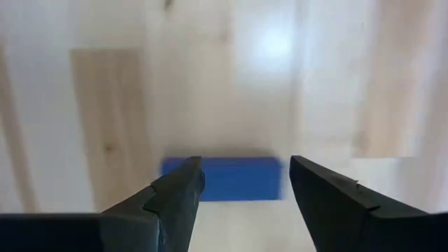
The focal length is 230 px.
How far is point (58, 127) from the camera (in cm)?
13.5
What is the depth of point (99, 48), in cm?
12.7
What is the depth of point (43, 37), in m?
0.123
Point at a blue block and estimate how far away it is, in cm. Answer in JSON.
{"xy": [241, 178], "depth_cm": 14.1}
